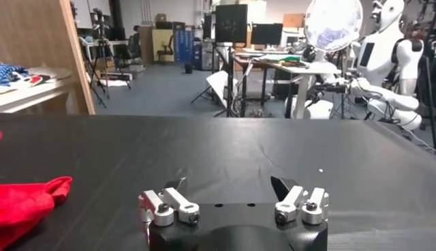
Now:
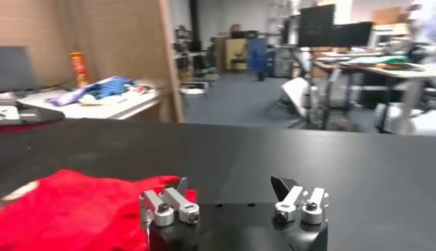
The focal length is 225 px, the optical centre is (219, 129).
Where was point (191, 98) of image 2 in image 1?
[113, 90]
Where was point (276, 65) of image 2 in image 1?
[203, 58]
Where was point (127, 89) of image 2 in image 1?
[17, 77]
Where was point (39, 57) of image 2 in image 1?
out of view
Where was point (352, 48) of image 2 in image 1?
[267, 46]
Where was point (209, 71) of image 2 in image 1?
[133, 62]
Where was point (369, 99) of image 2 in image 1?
[280, 91]
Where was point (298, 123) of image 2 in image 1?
[220, 113]
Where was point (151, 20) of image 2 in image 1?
out of view
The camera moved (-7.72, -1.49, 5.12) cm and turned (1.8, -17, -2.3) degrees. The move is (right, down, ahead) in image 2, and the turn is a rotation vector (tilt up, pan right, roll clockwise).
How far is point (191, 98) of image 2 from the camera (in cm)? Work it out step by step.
Same point in image 1: (113, 90)
Lens distortion: small
With the camera's turn undone = (113, 90) rotated by (-1.8, 17, 2.3) degrees = (188, 98)
Shift in x = 188 − 191 = -3 px, too small to triangulate
Estimated depth ≈ 445.3 cm
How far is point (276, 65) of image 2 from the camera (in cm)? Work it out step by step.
Same point in image 1: (203, 58)
Lens distortion: small
With the camera's turn undone = (203, 58) rotated by (-1.8, 17, 2.3) degrees = (273, 65)
Shift in x = 273 − 276 = -3 px, too small to triangulate
Estimated depth ≈ 598.5 cm
